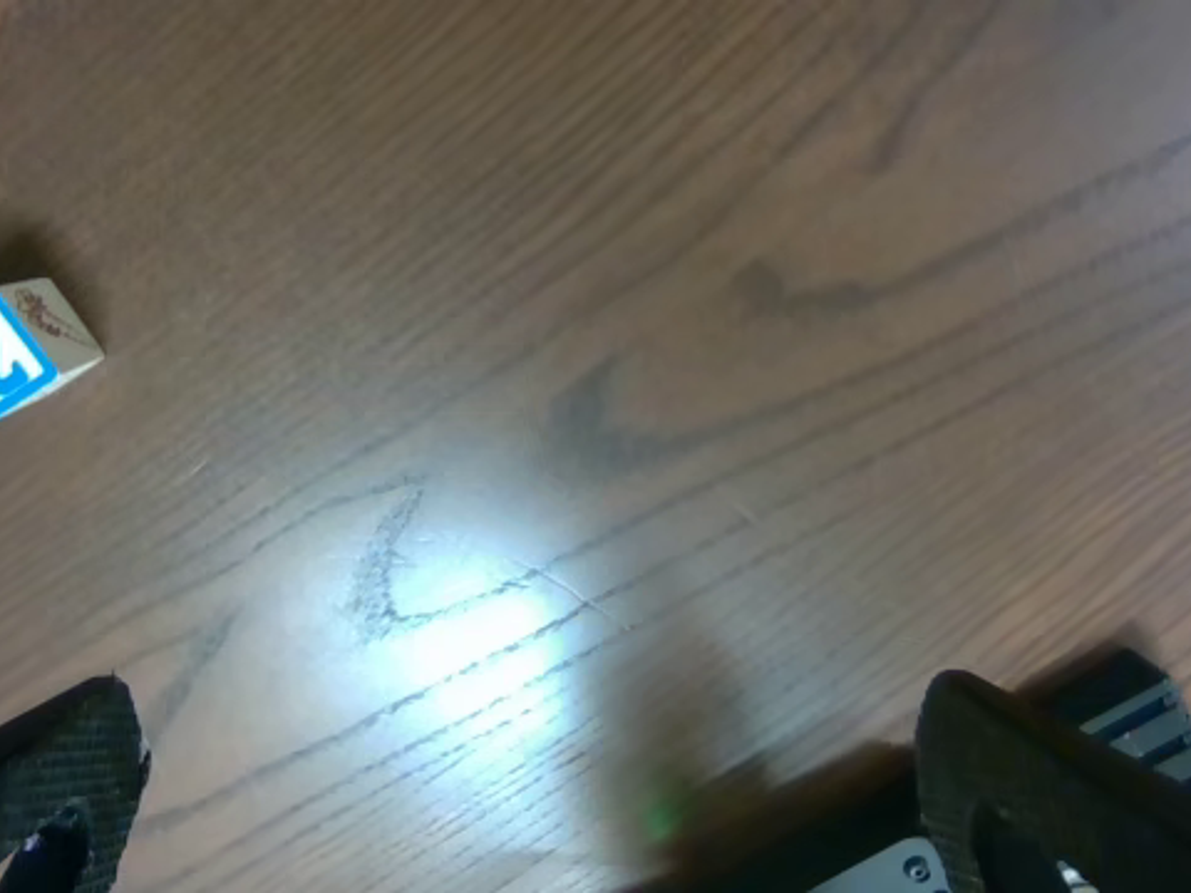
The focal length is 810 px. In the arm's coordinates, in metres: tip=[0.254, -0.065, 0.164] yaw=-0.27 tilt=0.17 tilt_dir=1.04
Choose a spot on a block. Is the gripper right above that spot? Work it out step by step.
Block: at (13, 346)
Where the gripper would land: (494, 409)
Error right in the image ≈ -0.136 m
Error up in the image ≈ 0.026 m
Image right, in the arm's axes = (cos(yaw), sin(yaw)) = (cos(-0.27), sin(-0.27)) = (0.964, -0.267)
Image up, in the arm's axes = (-sin(yaw), cos(yaw)) = (0.267, 0.964)
Move = error right × image right + error up × image up = -0.136 × (0.964, -0.267) + 0.026 × (0.267, 0.964) = (-0.124, 0.061) m
Goal = tip + move = (0.254, -0.065) + (-0.124, 0.061) = (0.130, -0.004) m
Distance to move = √((-0.124)² + 0.061²) = 0.138 m
Lined up (within 0.02 m)? 0.138 ≥ 0.02, so no
